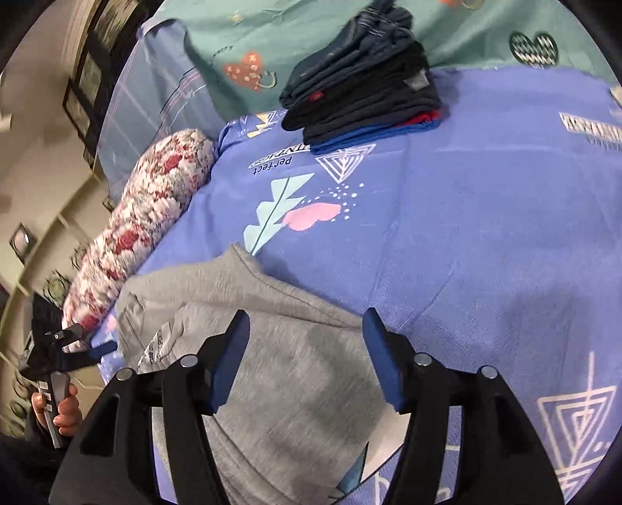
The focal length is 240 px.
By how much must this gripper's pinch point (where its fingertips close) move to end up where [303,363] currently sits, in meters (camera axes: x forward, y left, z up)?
(0.024, 0.004, -0.039)

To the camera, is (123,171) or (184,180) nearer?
(184,180)

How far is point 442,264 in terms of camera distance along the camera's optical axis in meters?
0.179

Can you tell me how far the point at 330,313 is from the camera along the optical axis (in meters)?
0.184

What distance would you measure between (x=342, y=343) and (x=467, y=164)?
0.244m

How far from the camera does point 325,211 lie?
307 millimetres

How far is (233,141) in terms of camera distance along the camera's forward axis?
672 millimetres

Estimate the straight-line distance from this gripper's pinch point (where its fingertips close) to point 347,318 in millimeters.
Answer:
57

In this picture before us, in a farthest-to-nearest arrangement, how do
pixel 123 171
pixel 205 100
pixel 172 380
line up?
pixel 123 171 → pixel 205 100 → pixel 172 380

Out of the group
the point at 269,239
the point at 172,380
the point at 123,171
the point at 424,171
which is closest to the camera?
the point at 172,380

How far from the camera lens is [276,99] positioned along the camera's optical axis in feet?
2.001

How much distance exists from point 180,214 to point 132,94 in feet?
2.308

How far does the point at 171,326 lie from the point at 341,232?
0.222 meters

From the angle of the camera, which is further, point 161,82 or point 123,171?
point 123,171

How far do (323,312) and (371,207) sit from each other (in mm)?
143

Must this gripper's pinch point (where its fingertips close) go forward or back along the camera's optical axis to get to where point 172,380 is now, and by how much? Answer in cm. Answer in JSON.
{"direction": "back", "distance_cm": 6.8}

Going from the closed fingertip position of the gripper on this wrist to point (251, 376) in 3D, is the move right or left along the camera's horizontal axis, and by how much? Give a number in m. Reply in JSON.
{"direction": "left", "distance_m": 0.043}

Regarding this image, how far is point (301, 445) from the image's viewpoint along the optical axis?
0.116 meters

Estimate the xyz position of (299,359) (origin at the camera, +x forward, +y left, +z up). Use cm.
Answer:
(15.6, 0.6, -7.4)

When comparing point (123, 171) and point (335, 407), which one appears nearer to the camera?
point (335, 407)

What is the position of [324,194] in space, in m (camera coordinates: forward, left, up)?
(0.331, -0.023, 0.083)

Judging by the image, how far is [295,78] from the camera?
0.308 meters

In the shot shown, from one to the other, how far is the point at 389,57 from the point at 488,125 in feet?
0.549

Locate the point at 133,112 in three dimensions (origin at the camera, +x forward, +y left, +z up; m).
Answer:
(0.760, 0.835, 0.672)

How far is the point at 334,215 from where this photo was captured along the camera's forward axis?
0.959ft

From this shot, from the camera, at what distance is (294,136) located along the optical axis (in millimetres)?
500

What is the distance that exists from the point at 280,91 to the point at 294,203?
17.80 inches
